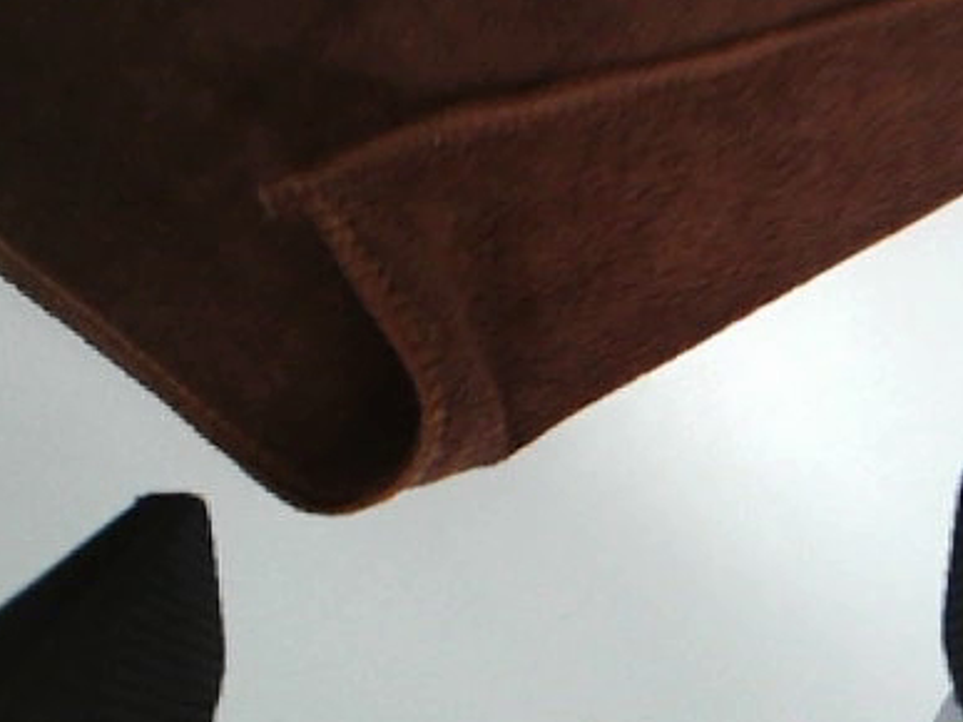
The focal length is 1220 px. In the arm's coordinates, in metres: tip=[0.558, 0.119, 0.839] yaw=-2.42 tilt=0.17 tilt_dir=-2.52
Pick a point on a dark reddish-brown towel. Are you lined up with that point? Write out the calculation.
Dark reddish-brown towel: pixel (391, 65)
Where the gripper would land: (468, 226)
Offset right in the image: about -0.012 m
Offset up in the image: about 0.026 m
Image right, in the arm's axes = (cos(yaw), sin(yaw)) = (cos(-2.42), sin(-2.42)) = (-0.751, -0.661)
Image up, in the arm's axes = (-sin(yaw), cos(yaw)) = (0.661, -0.751)
Move = offset right * image right + offset up * image up = -0.012 * (-0.751, -0.661) + 0.026 * (0.661, -0.751) = (0.026, -0.012) m
Target = tip + move = (0.558, 0.119) + (0.026, -0.012) = (0.584, 0.107) m
Distance to move = sqrt(0.026^2 + (-0.012)^2) = 0.029 m
Lined up (within 0.02 m)? 0.029 >= 0.02, so no
